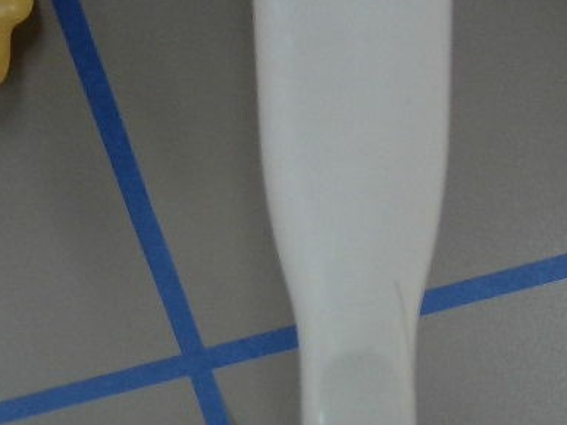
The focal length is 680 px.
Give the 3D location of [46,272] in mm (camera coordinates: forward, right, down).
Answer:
(278, -96, 24)

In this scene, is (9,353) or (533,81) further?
(9,353)

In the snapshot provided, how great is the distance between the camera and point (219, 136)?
258mm

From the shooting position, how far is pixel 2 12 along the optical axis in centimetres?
23.2

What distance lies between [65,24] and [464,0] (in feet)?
0.478

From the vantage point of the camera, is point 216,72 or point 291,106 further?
point 216,72

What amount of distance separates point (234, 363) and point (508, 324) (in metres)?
0.113

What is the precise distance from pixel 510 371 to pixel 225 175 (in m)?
0.141

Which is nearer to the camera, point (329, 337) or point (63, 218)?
point (329, 337)

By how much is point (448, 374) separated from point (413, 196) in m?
0.179

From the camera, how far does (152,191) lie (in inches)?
10.47

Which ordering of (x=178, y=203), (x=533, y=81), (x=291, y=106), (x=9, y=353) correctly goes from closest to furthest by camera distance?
(x=291, y=106) → (x=533, y=81) → (x=178, y=203) → (x=9, y=353)

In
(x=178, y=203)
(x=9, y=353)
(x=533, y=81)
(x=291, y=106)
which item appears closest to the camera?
(x=291, y=106)

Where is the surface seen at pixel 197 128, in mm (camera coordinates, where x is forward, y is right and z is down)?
(258, -33, -32)

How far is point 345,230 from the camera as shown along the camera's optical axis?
0.119 meters

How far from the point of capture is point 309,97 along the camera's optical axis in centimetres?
11.8

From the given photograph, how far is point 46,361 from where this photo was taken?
0.948ft

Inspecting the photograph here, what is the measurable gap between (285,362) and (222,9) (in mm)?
142

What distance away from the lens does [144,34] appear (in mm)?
250

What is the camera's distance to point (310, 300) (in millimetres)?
123

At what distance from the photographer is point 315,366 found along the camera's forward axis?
12.4 cm

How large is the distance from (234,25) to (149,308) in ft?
0.387

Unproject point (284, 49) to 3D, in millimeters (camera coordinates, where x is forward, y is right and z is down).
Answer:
(119, 0, -29)
